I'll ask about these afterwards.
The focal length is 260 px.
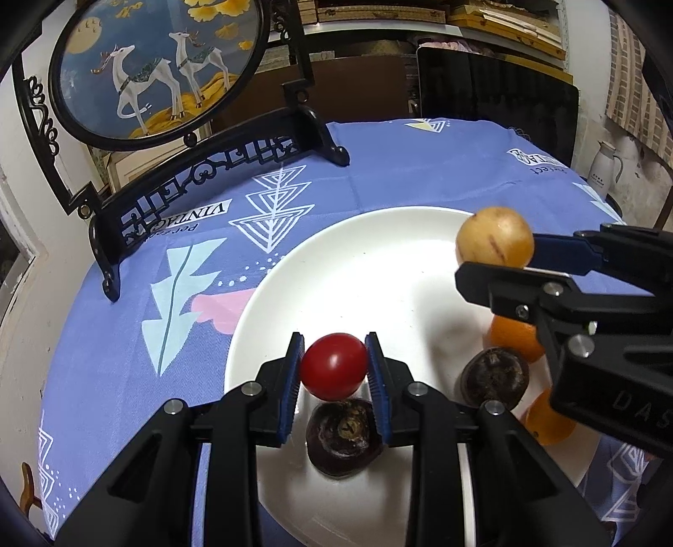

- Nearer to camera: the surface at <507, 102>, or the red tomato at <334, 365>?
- the red tomato at <334, 365>
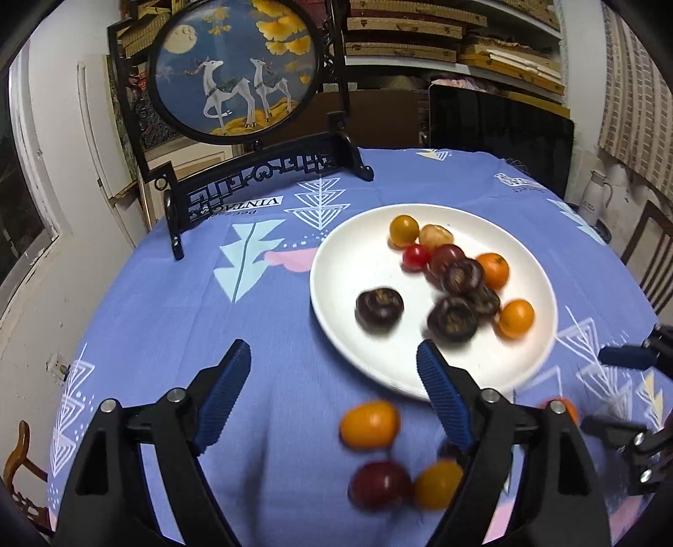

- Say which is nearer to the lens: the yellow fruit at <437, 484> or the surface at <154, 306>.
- the yellow fruit at <437, 484>
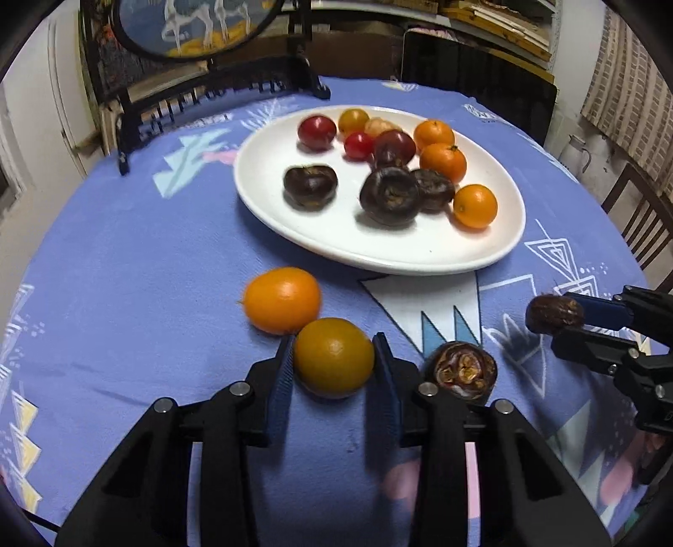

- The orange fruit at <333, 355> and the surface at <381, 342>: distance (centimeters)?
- approx. 2.6cm
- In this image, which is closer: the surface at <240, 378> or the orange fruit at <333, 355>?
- the orange fruit at <333, 355>
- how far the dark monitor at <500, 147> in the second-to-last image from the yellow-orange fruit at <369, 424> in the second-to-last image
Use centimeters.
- approx. 134.4cm
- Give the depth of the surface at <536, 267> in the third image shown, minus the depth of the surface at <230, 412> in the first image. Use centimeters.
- 10.7cm
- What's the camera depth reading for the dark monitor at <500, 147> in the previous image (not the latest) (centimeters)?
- approx. 95.0cm
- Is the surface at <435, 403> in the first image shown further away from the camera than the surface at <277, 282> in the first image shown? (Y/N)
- N
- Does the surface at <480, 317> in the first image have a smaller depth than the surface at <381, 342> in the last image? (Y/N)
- N
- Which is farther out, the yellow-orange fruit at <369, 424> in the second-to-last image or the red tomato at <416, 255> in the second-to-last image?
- the red tomato
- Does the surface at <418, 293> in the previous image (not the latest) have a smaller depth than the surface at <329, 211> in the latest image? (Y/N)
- N
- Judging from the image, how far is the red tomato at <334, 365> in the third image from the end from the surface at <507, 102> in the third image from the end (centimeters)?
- approx. 176.1cm
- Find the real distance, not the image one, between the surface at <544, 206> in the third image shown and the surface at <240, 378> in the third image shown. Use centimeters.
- approx. 35.1cm
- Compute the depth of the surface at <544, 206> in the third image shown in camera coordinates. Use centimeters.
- approx. 22.7cm
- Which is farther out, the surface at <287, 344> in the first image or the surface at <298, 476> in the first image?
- the surface at <287, 344> in the first image
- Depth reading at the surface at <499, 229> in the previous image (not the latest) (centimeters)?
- approx. 27.2cm
